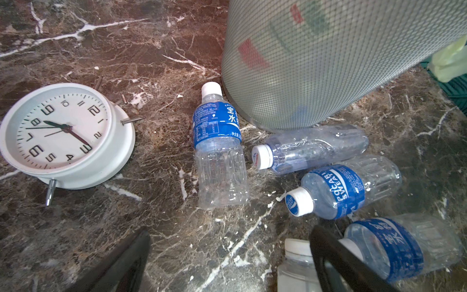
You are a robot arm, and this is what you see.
In this image, the farther of the Pocari bottle near (336,189) and the blue-labelled bottle near (218,151) from the gripper's fingertips is the Pocari bottle.
Answer: to be horizontally centred in the photo, the white clock near (63,131) moves right.
In image terms, the vertical direction the white clock near (63,131) must move to reach the Pocari bottle near (336,189) is down.
